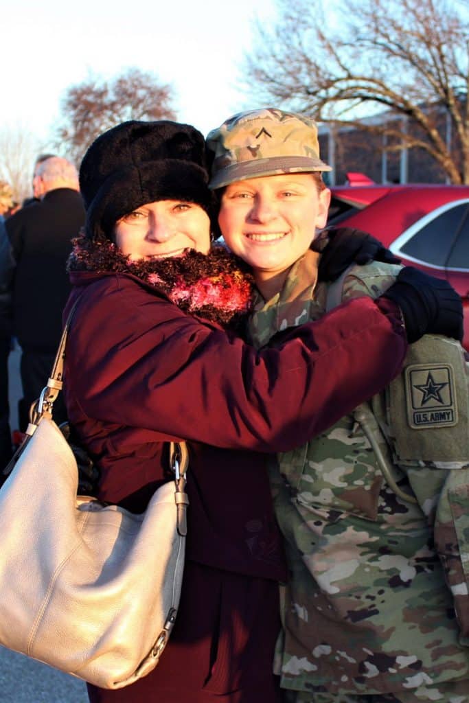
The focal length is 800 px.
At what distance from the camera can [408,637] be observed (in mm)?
1578

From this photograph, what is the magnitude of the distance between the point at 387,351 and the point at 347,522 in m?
0.36

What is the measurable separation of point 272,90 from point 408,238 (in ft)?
54.6

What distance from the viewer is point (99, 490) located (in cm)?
174

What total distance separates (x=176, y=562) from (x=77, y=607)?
0.22 meters

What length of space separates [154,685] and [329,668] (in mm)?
374

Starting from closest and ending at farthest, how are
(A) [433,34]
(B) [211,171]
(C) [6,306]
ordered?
(B) [211,171] → (C) [6,306] → (A) [433,34]

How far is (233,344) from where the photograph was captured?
1611 mm

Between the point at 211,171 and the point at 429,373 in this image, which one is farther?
the point at 211,171

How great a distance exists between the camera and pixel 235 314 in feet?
6.10

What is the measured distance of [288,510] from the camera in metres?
1.69

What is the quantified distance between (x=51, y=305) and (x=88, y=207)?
10.5ft

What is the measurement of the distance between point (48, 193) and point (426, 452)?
4319 millimetres

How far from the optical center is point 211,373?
5.10 feet

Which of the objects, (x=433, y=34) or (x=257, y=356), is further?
(x=433, y=34)

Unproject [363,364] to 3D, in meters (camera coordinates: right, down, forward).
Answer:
(0.25, 0.03, 1.52)

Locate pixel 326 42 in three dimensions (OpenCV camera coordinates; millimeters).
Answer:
(2234, -7511, 19469)

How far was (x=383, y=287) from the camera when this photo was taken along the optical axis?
1693 millimetres

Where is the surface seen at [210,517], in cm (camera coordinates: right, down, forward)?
(-5, 35, 168)

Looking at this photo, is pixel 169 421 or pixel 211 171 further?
pixel 211 171

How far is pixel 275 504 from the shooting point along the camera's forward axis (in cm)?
171

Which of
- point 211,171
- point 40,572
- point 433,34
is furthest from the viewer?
point 433,34

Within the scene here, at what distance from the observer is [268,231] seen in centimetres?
182
